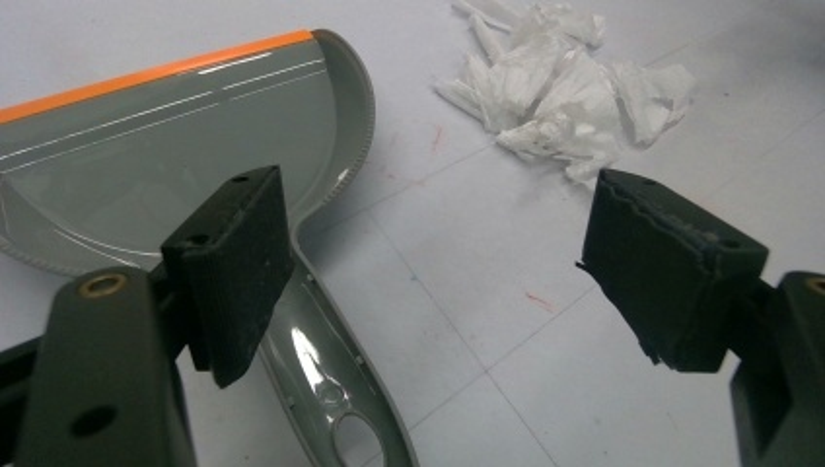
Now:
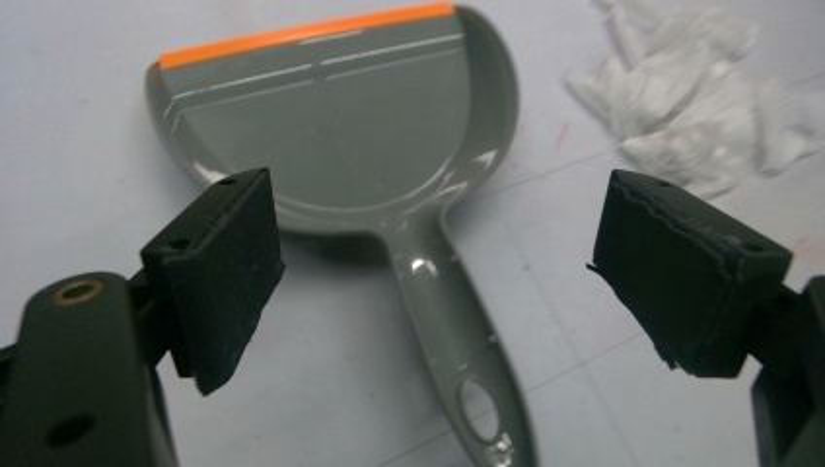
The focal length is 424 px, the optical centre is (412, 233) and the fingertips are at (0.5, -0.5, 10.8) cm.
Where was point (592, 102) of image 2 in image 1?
[462, 102]
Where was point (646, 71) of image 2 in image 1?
[505, 64]
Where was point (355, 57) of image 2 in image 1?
[210, 93]
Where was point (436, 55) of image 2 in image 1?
[298, 80]
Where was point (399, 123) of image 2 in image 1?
[261, 151]
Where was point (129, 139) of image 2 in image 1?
out of view
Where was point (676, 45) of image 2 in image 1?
[530, 38]
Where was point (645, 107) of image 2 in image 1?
[510, 99]
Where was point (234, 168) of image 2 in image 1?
[70, 227]
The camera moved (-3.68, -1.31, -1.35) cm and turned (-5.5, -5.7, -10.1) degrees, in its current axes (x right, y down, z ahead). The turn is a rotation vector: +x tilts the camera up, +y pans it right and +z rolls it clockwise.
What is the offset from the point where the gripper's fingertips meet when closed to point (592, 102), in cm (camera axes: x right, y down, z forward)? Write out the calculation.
Same point in image 1: (462, 102)
Lens distortion: small
With the camera's turn undone = (462, 102) rotated by (5.5, 5.7, 10.1) degrees = (535, 68)
Parallax in x = 535 - 592 = -57 px
Pixels from centre = 535 - 412 = 123 px
Depth = (focal length * move right - pixels from centre * move ahead) / parallax = (424 * (-3.68) - 123 * (-1.35)) / (-57) = (-1560.32 - (-166.05)) / (-57) = -1394.27 / (-57) = 24.5 cm
Right of the camera = (x - centre x) * depth / focal length = (592 - 412) * 24.5 / 424 = 10.4 cm
Down from the camera = (y - centre y) * depth / focal length = (102 - 233) * 24.5 / 424 = -7.6 cm
From the fingertips = (right, down, depth) - fingertips = (10.4, -7.6, 24.5) - (0.5, -0.5, 10.8) = (9.9, -7.1, 13.7) cm
Between the fingers? no
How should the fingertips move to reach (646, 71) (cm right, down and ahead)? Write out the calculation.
Same point in image 1: (505, 64)
Lens distortion: small
With the camera's turn undone = (505, 64) rotated by (5.5, 5.7, 10.1) degrees = (590, 33)
Parallax in x = 590 - 646 = -56 px
Pixels from centre = 590 - 412 = 178 px
Depth = (focal length * move right - pixels from centre * move ahead) / parallax = (424 * (-3.68) - 178 * (-1.35)) / (-56) = (-1560.32 - (-240.3)) / (-56) = -1320.02 / (-56) = 23.6 cm
Right of the camera ~ 13.2 cm
Down from the camera ~ -9.2 cm
From the fingertips = (right, down, depth) - fingertips = (13.2, -9.2, 23.6) - (0.5, -0.5, 10.8) = (12.7, -8.7, 12.8) cm
Between the fingers? no
